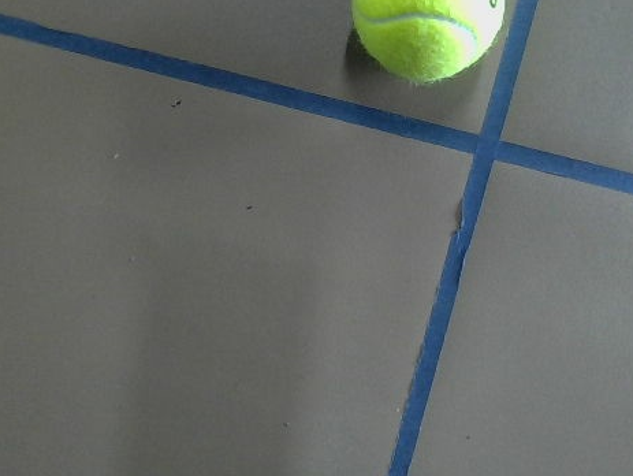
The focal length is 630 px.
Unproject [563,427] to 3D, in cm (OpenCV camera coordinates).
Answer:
(12.7, 9.7, 32.3)

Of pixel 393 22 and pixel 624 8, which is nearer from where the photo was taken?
pixel 393 22

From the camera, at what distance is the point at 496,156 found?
1.031ft

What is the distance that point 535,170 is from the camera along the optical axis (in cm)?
31.3

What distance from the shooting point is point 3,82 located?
33.7 centimetres

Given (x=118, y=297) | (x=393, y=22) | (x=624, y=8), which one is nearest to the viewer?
(x=393, y=22)

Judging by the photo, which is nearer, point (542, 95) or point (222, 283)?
point (542, 95)

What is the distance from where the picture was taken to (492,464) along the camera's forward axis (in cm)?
32.9

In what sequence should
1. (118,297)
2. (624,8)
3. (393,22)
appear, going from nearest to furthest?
1. (393,22)
2. (624,8)
3. (118,297)

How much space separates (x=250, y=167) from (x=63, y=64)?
11.2cm

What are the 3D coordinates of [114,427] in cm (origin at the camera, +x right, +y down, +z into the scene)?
(-10.8, 10.1, 34.7)

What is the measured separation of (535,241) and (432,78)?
102 millimetres

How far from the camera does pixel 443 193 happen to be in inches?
12.55

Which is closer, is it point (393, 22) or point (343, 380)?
point (393, 22)

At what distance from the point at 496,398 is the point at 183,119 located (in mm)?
217

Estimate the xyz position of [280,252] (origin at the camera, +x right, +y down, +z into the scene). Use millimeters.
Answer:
(-18, 7, 330)

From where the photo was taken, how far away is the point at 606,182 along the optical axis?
1.016 feet

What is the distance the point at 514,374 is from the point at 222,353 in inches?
5.99

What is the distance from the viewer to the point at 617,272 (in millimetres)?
313

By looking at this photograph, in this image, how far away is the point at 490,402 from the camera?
326 millimetres

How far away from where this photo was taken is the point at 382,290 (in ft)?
1.071

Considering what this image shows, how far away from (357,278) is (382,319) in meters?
0.025

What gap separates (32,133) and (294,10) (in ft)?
0.499
